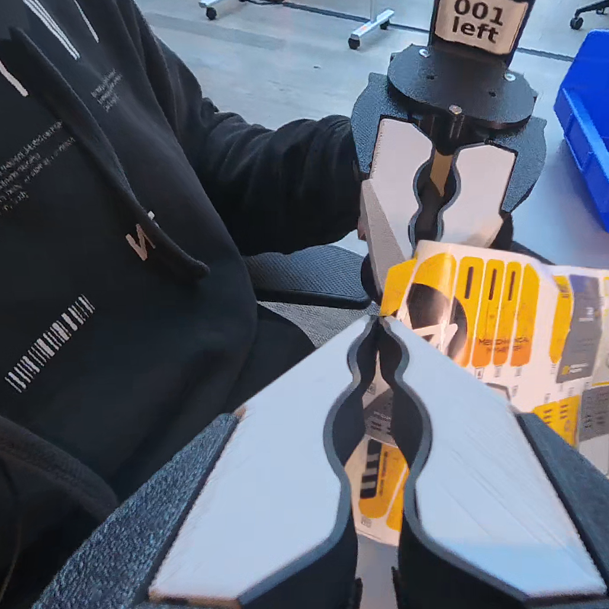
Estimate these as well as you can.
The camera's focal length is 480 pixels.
Operator: If you stretched a string from the surface at (599, 538) straight to the surface at (165, 543), how long would it be?
Robot: 64 mm
Operator: Which one is deeper in the image, the surface at (15, 351) or the surface at (599, 538)?
Robot: The surface at (15, 351)
Operator: distance from the surface at (218, 316) to the surface at (118, 29)?
Robot: 172 mm
